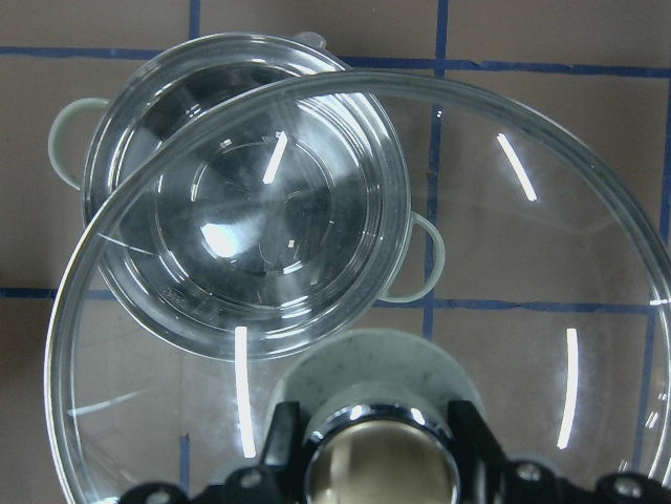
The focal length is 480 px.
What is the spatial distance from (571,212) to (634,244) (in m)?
0.326

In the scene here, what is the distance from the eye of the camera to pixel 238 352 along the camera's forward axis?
1.311 ft

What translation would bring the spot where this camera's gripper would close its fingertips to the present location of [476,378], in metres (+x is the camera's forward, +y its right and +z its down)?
(0.340, 0.128, 0.074)

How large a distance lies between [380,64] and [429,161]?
106 mm

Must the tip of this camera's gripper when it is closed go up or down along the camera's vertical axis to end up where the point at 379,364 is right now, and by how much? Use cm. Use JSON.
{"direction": "up", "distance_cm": 2.4}

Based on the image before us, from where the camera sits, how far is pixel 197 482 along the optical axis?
19.78 inches

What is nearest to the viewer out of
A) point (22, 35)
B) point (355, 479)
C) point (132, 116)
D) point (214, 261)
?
point (355, 479)

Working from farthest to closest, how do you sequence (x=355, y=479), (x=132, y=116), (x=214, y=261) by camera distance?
1. (x=214, y=261)
2. (x=132, y=116)
3. (x=355, y=479)

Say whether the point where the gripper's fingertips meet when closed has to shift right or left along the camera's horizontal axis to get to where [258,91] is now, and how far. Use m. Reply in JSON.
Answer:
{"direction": "left", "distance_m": 0.043}

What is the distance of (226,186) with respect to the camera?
17.25 inches

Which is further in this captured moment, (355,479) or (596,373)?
(596,373)

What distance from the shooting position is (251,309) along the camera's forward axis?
40.8 centimetres

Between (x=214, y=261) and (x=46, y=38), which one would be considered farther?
(x=46, y=38)

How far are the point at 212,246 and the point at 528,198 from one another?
31.1 centimetres

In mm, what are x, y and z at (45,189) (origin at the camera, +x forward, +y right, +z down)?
(479, -294, -59)

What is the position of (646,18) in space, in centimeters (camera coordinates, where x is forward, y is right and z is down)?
(47.6, 30.2, -22.8)

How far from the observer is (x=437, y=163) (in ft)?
1.585

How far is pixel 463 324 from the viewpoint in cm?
49.5

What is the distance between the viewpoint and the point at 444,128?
0.481m

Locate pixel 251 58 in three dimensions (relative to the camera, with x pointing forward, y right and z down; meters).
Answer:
(0.355, -0.066, -0.139)

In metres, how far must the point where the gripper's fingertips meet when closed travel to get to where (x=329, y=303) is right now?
0.224

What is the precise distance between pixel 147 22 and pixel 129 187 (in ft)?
1.181

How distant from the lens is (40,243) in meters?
0.482

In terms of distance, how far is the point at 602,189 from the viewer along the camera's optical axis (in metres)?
0.184

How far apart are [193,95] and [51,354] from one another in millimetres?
254

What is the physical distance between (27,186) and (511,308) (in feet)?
1.640

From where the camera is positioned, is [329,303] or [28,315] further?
[28,315]
